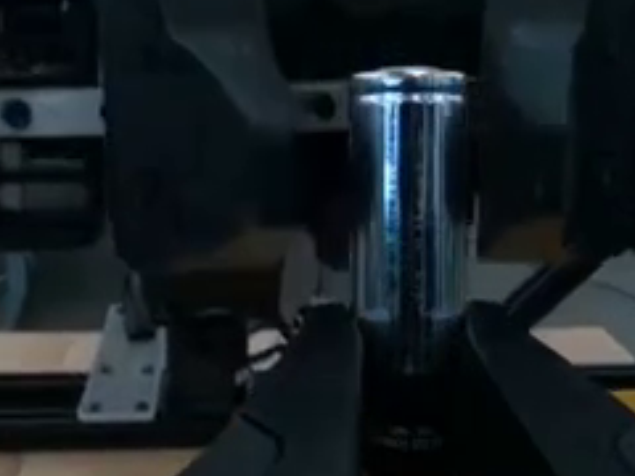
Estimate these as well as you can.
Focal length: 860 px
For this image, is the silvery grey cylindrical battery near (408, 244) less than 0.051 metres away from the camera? no
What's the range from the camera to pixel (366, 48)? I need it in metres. 0.172 metres
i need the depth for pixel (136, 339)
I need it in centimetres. 66.1 centimetres
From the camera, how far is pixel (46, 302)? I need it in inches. 112.2 inches
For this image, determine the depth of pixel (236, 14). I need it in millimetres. 144 millimetres
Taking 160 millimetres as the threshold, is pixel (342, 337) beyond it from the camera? no
